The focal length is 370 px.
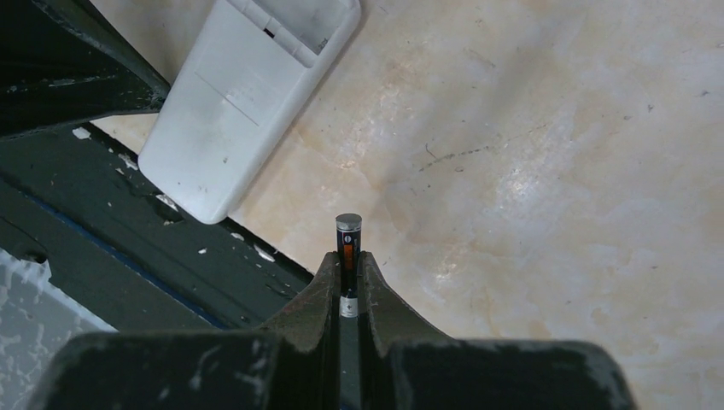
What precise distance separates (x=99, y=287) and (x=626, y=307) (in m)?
0.304

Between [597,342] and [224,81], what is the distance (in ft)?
0.719

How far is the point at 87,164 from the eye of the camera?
0.215 m

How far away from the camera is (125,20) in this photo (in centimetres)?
18.3

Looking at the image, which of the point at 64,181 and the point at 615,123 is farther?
the point at 64,181

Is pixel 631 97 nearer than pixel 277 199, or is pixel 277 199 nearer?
pixel 631 97

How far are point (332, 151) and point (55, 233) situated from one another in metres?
0.192

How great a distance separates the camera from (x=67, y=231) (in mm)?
228

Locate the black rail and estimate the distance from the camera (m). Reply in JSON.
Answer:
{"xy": [128, 256], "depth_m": 0.230}

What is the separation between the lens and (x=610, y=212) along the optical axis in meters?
0.163

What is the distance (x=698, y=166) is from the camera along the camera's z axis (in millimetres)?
150

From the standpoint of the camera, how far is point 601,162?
158 millimetres

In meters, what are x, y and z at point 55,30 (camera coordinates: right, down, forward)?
(-0.105, -0.060, 0.125)

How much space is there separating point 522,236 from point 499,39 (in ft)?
0.290

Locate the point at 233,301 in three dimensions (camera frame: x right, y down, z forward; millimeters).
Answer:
(-78, 57, 224)

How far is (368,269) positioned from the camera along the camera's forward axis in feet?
0.388

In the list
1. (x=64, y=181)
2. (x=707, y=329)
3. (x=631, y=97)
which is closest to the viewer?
(x=631, y=97)

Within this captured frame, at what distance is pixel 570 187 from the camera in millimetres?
164

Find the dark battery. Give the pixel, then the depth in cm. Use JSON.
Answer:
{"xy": [348, 241], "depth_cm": 13.8}
